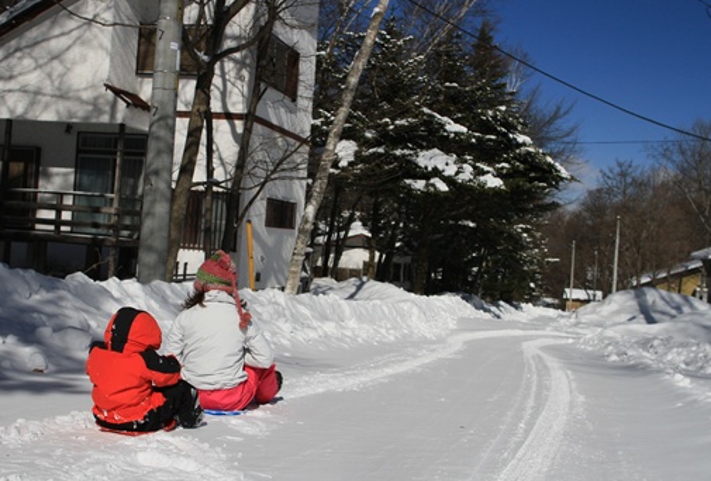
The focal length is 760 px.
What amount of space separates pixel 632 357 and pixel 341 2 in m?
13.7

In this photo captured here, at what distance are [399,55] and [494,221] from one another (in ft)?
27.8

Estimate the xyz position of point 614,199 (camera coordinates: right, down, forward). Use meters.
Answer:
(15.32, -2.46, 45.44)

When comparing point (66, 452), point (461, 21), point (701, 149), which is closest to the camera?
point (66, 452)

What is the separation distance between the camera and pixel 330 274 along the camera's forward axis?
39666 mm

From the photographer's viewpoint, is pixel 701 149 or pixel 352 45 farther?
pixel 352 45

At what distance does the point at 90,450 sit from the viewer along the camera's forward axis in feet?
15.7

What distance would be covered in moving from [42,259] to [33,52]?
534 centimetres

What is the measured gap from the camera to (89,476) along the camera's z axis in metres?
4.28

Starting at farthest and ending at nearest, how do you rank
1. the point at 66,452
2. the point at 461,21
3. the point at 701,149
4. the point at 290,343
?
the point at 461,21 > the point at 701,149 > the point at 290,343 > the point at 66,452

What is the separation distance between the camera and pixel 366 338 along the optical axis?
1399 centimetres

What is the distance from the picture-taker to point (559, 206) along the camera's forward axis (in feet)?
112

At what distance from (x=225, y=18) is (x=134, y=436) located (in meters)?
9.17

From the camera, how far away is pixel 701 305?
3056 centimetres

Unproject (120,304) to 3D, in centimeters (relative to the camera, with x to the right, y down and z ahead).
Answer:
(-308, 84, 994)

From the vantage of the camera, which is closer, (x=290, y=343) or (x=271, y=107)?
(x=290, y=343)

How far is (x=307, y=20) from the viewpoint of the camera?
20.7 m

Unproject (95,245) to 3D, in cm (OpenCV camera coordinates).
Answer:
(-646, 12, 1880)

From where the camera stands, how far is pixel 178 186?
45.8 ft

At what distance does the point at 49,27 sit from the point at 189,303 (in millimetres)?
14079

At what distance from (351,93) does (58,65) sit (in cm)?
700

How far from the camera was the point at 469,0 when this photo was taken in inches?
958

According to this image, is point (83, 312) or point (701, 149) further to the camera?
point (701, 149)
